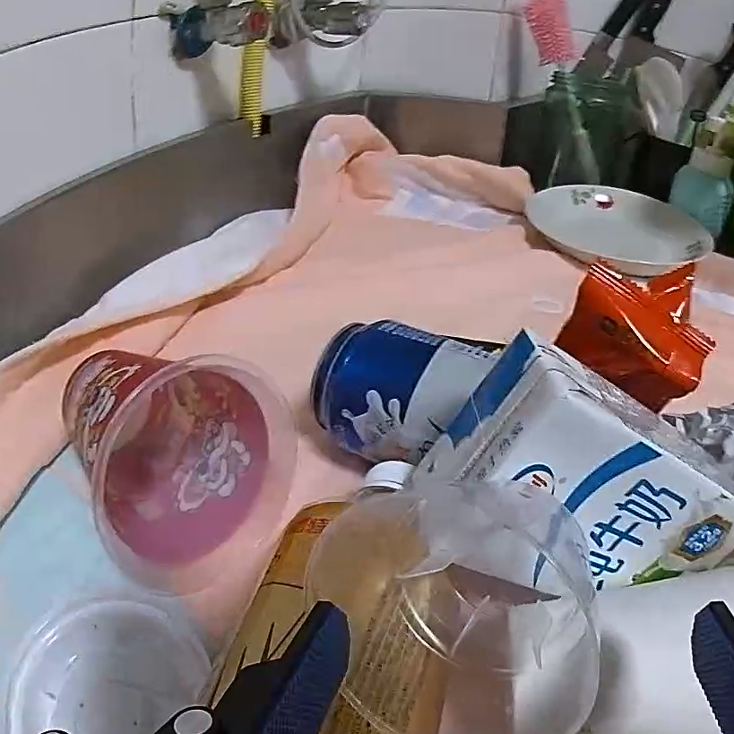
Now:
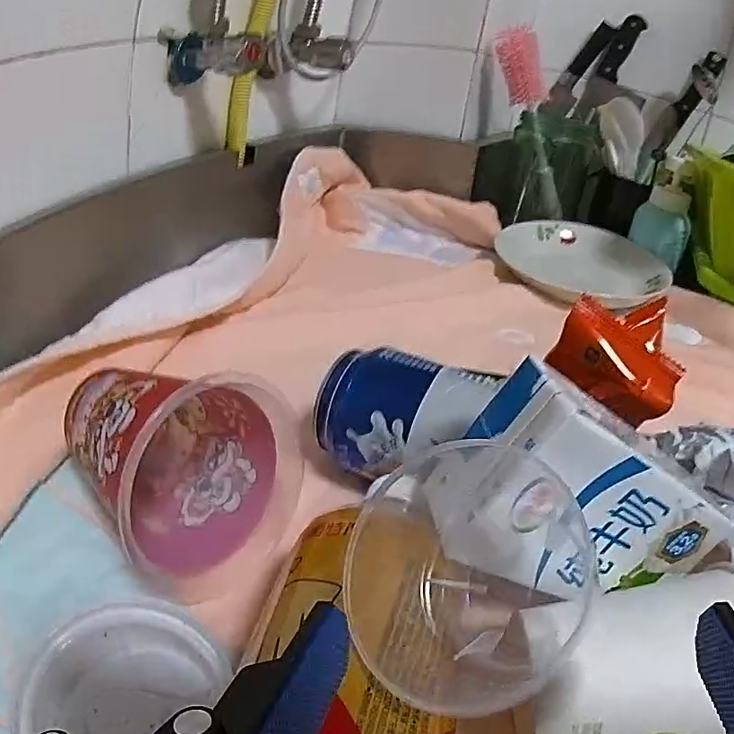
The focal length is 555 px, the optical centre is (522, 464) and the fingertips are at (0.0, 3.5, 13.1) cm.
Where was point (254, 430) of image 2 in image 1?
[244, 412]
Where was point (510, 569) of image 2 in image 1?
[503, 567]
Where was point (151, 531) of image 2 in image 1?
[145, 518]
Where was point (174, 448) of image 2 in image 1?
[174, 429]
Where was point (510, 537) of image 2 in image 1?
[501, 532]
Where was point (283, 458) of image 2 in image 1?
[276, 440]
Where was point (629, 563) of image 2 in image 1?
[642, 561]
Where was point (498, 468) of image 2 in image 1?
[483, 456]
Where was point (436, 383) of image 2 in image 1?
[435, 358]
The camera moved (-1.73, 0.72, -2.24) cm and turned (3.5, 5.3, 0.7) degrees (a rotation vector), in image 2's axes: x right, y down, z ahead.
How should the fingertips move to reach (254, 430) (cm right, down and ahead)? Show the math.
Match in image 1: (244, 412)
Lens distortion: significant, but it mostly cancels in the depth
Without the rotation = (244, 412) rotated by (-3.5, -5.3, -0.7) degrees = (177, 448)
Disparity in x = 177 - 254 = -77 px
Pixels from centre = 177 - 522 = -345 px
Depth = (focal length * move right - pixels from centre * move ahead) / disparity = (555 * (-1.73) - (-345) * (-2.24)) / (-77) = (-960.15 - 772.8) / (-77) = -1732.95 / (-77) = 22.5 cm
Right of the camera ≈ -11.9 cm
Down from the camera ≈ -1.5 cm
From the fingertips = (right, down, depth) - fingertips = (-11.9, -1.5, 22.5) - (0.0, 3.5, 13.1) = (-11.9, -5.0, 9.4) cm
Would closing now pinch that exact spot? no
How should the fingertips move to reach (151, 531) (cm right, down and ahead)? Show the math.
Match in image 1: (145, 518)
Lens distortion: too large to triangulate
Depth ≈ 20.6 cm
Right of the camera ≈ -16.6 cm
Down from the camera ≈ 3.0 cm
From the fingertips = (right, down, depth) - fingertips = (-16.6, 3.0, 20.6) - (0.0, 3.5, 13.1) = (-16.6, -0.5, 7.5) cm
Would closing now pinch that exact spot? no
